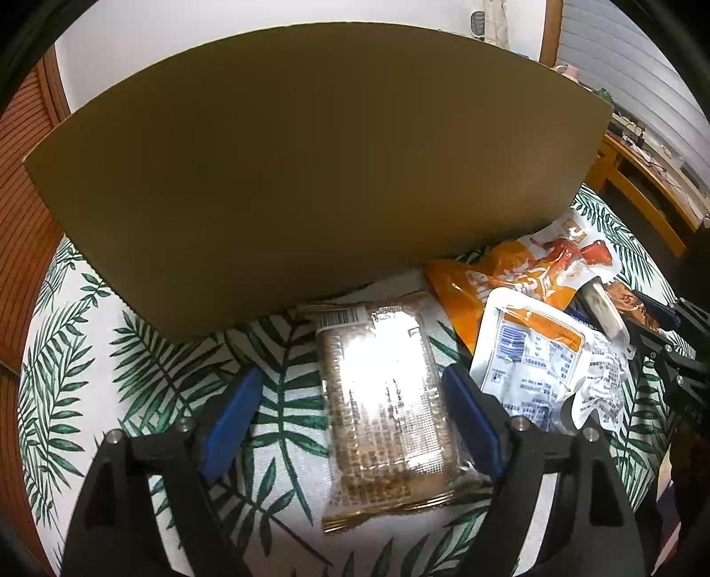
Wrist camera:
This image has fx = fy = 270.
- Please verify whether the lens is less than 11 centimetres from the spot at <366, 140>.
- yep
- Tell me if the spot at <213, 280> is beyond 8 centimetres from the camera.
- yep
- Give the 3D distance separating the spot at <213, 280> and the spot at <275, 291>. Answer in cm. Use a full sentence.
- From the spot at <213, 280> to the spot at <275, 291> it is 3.0 centimetres.
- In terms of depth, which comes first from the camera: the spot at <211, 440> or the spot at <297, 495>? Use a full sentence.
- Of the spot at <211, 440> and the spot at <297, 495>, the lower depth value goes to the spot at <211, 440>.
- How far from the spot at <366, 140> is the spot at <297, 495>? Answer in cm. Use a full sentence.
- From the spot at <297, 495> to the spot at <366, 140> it is 13.6 centimetres.
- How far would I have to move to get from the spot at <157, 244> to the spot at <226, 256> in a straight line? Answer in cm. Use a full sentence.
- The straight-line distance between the spot at <157, 244> and the spot at <226, 256> is 2.7 centimetres.
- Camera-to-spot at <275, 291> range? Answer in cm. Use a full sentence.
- The camera is separated from the spot at <275, 291> by 12.2 centimetres.
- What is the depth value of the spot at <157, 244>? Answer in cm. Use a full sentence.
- The distance between the lens and the spot at <157, 244> is 7.5 centimetres.
